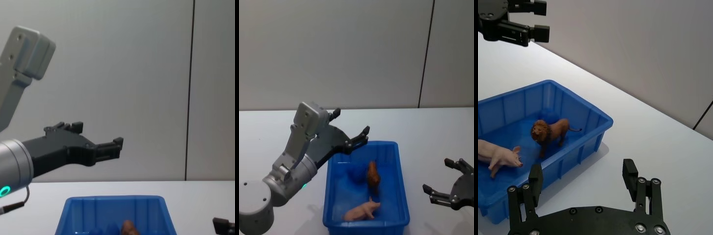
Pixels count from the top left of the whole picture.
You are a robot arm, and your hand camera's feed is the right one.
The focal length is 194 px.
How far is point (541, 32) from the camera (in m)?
0.230
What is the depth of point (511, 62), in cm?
61.0
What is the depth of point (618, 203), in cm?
29.7
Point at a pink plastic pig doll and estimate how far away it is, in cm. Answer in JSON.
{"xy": [492, 155], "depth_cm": 29.0}
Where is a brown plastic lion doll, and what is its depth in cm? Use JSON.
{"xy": [549, 134], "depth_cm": 31.8}
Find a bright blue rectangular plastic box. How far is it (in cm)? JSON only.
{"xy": [583, 108], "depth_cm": 37.7}
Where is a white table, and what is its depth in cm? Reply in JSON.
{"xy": [656, 132], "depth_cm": 45.2}
